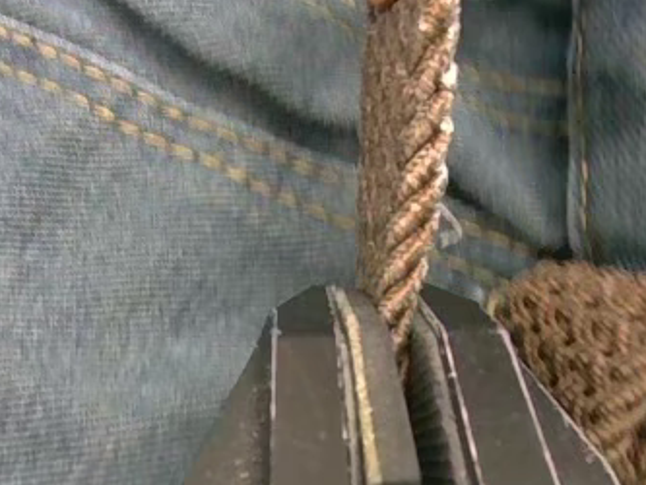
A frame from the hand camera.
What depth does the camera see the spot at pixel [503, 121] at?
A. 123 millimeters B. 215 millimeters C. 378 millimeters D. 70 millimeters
A.
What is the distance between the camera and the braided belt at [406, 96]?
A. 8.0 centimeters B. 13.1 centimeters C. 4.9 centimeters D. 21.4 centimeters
A.
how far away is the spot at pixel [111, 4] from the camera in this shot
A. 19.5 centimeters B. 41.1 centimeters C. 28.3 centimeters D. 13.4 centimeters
D.
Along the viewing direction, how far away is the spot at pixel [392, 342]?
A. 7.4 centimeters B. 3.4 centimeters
A.
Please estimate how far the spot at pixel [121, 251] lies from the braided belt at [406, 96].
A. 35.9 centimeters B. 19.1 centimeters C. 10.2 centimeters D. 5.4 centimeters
D.
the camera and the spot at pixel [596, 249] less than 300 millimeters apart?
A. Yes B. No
A.
